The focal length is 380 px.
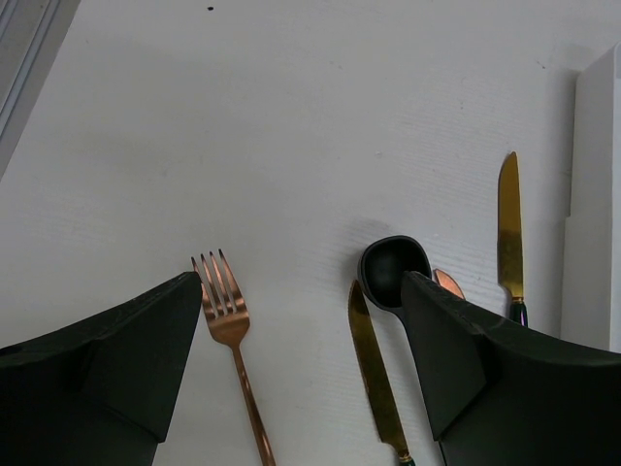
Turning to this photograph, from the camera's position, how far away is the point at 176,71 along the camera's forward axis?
0.930 feet

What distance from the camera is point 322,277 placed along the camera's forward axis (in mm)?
261

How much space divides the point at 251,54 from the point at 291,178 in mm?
105

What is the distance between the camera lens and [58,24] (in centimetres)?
29.0

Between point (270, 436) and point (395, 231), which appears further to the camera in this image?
point (395, 231)

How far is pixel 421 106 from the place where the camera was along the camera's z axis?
29.7cm

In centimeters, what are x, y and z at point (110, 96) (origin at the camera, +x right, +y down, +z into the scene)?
(-14.8, -10.3, 27.4)

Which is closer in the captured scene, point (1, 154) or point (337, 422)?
point (337, 422)

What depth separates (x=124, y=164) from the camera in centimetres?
26.4

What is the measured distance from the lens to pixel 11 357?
6.9cm

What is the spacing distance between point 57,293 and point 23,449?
0.700 feet

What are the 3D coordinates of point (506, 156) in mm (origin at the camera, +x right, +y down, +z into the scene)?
(151, -64, 295)

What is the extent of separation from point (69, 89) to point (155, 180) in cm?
9.5

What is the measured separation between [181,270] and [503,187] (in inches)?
9.54

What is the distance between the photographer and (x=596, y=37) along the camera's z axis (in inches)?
12.93

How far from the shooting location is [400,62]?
0.30 meters

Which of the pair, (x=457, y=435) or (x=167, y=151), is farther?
(x=167, y=151)

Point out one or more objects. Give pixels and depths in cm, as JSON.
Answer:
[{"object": "copper fork", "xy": [233, 325], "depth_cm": 24.6}, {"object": "gold knife", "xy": [374, 374], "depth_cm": 24.9}, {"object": "black spoon", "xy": [391, 272], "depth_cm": 25.0}]
